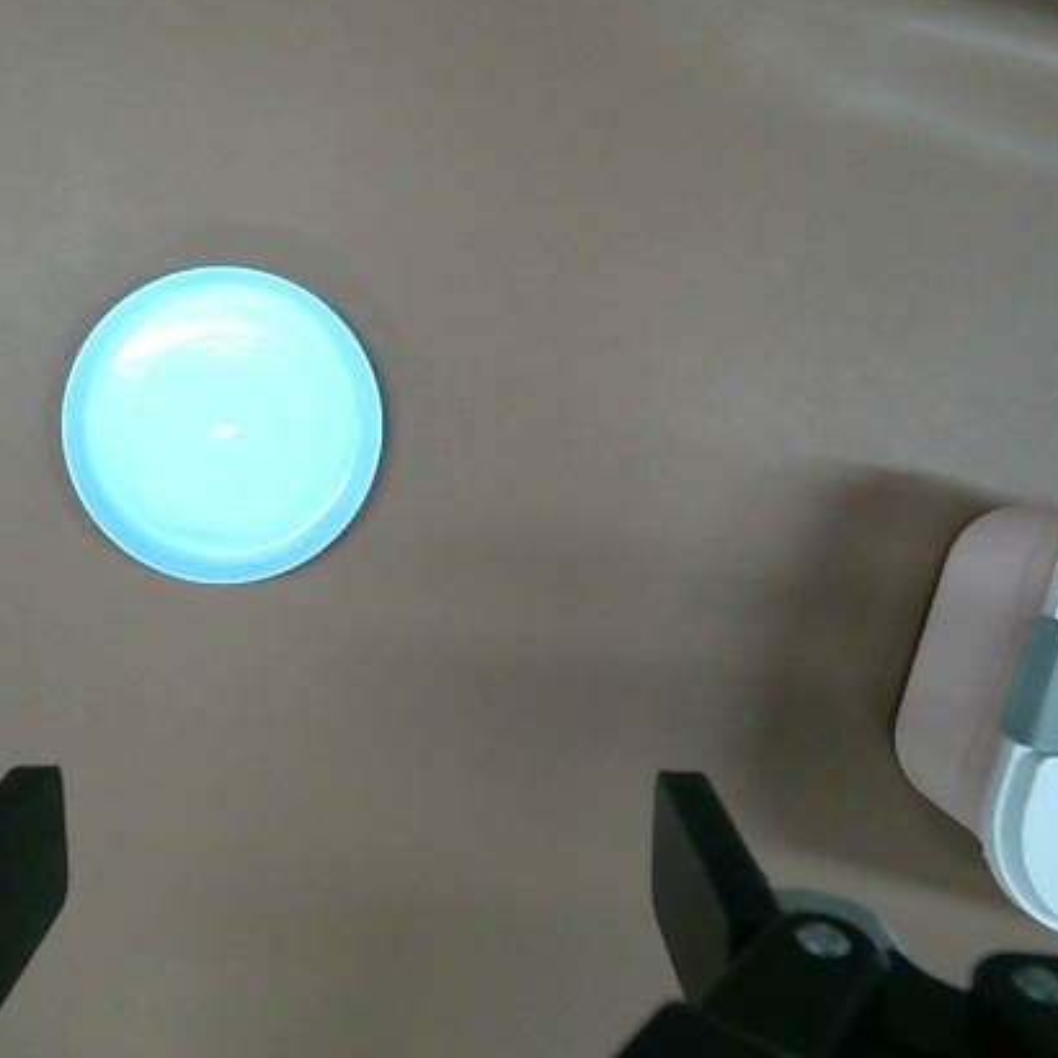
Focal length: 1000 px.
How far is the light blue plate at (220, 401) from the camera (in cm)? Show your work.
Physical size ≈ 18.4 cm
Opposite edges: (63, 424), (380, 424)
Apparent size = 380 − 63 = 317 px
Depth = focal length × physical size / apparent size = 1000 × 18.4 / 317 = 58.0 cm
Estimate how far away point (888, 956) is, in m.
0.10
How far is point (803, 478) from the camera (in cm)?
63.7
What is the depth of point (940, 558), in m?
0.65
